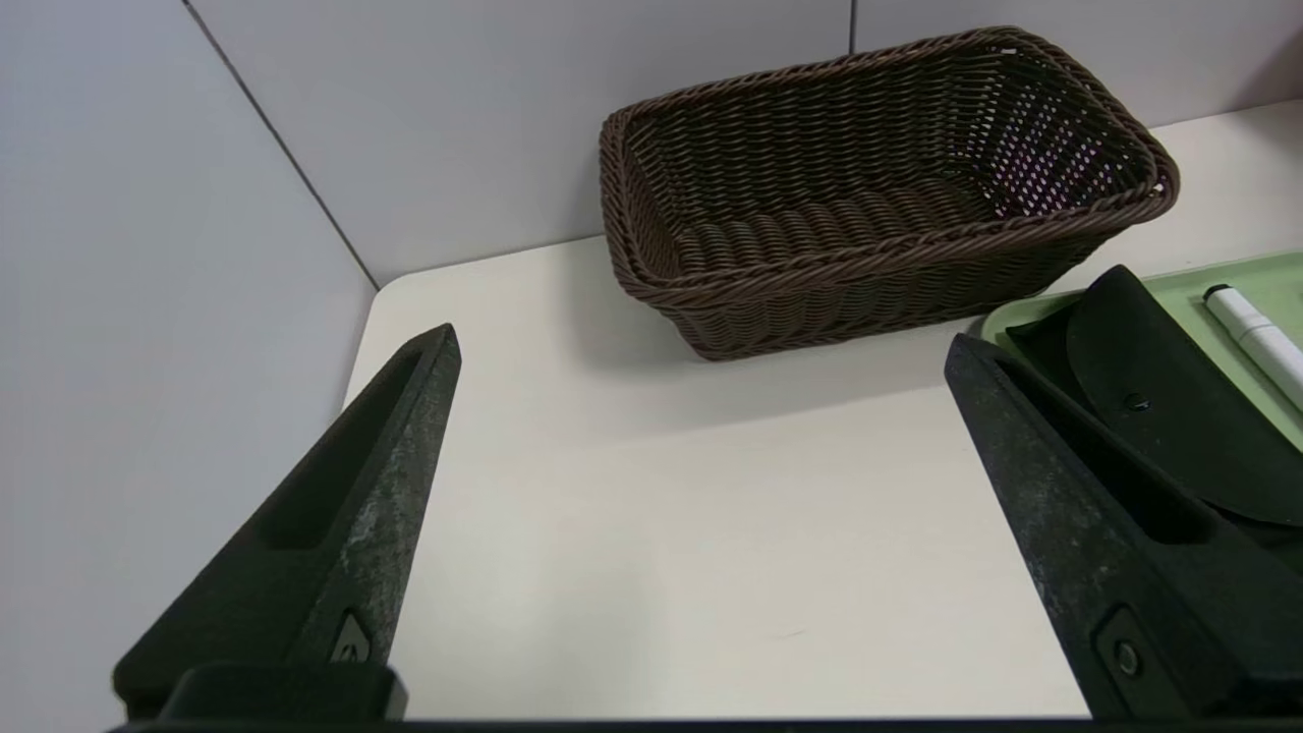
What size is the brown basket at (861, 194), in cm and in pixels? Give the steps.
True size ≈ 29.6 cm
Edge pixels: (608, 245), (1150, 136)
Apparent size = √((1150 - 608)² + (245 - 136)²) = 553 px
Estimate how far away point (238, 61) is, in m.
0.421
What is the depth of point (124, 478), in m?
0.299
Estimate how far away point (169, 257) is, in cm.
34.9
